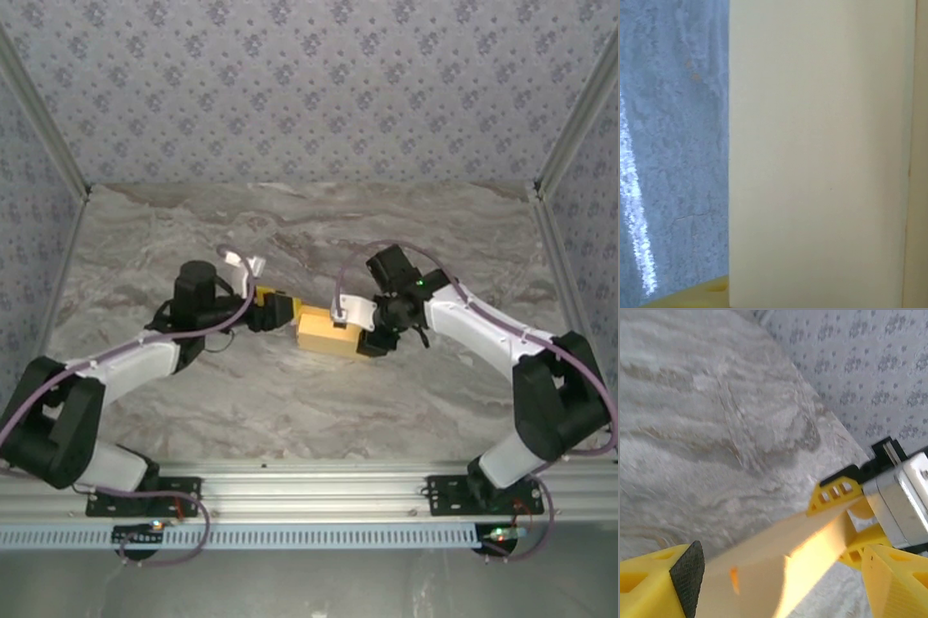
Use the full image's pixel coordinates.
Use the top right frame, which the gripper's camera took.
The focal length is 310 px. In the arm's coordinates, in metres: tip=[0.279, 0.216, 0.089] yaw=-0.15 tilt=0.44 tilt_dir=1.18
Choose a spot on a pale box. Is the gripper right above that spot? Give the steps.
Pale box: at (819, 176)
Where the gripper would land: (815, 285)
Offset right in the picture ≈ -0.002 m
Offset up in the picture ≈ 0.034 m
Picture right, in the arm's axes = (cos(yaw), sin(yaw)) = (cos(-0.15), sin(-0.15)) = (0.989, -0.149)
Picture up, in the arm's axes = (-sin(yaw), cos(yaw)) = (0.149, 0.989)
Move = offset right × picture right + offset up × picture up = -0.002 × (0.989, -0.149) + 0.034 × (0.149, 0.989) = (0.003, 0.034) m
Goal = tip + move = (0.279, 0.216) + (0.003, 0.034) = (0.282, 0.250) m
Distance to move = √(0.003² + 0.034²) = 0.034 m
Lined up (within 0.02 m)? 0.034 ≥ 0.02, so no
